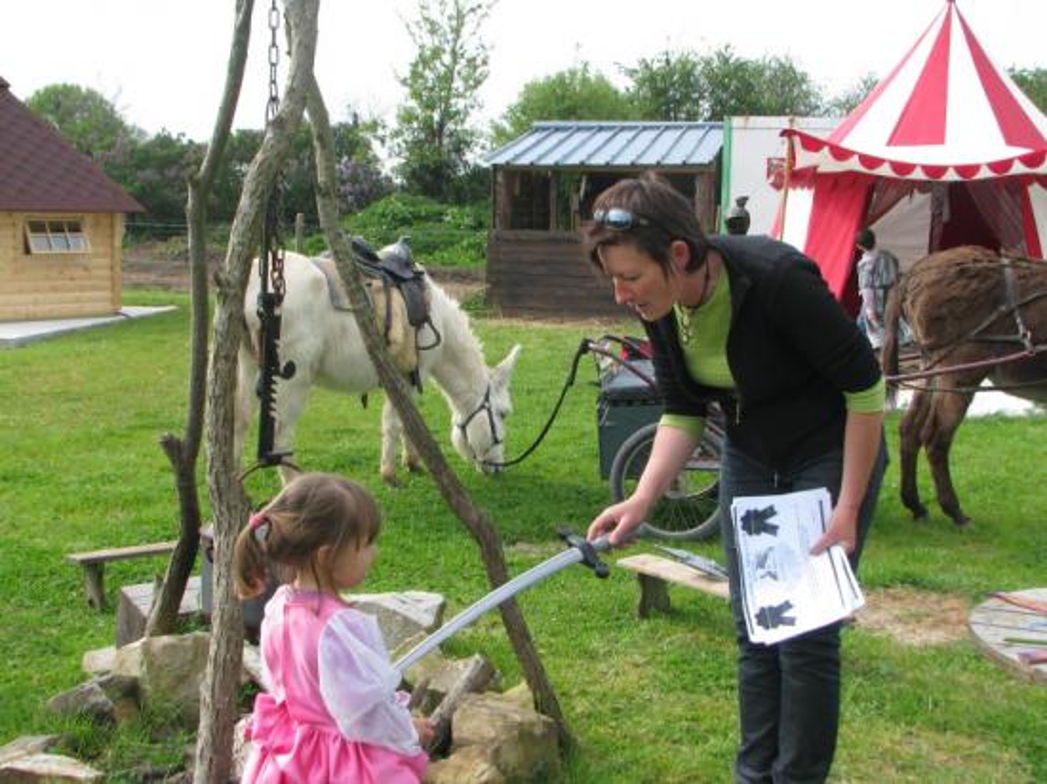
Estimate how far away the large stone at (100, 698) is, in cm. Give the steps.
Opposite edges: (48, 703), (141, 703)
Actual size ≈ 33.3 cm
Size in pixels = 141 − 48 = 93 px
Focal length ≈ 1140 px
Depth = focal length × actual size ÷ size in pixels = 1140 × 33.3 ÷ 93 = 408.2 cm
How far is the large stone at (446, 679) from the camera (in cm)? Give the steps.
Opposite edges: (410, 701), (492, 665)
Actual size ≈ 33.8 cm
Size in pixels = √((492 − 410)² + (701 − 665)²) = 90 px
Depth = focal length × actual size ÷ size in pixels = 1140 × 33.8 ÷ 90 = 428.1 cm
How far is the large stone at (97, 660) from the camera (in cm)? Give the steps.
Opposite edges: (81, 660), (115, 660)
Actual size ≈ 13.6 cm
Size in pixels = 115 − 81 = 34 px
Depth = focal length × actual size ÷ size in pixels = 1140 × 13.6 ÷ 34 = 456.0 cm
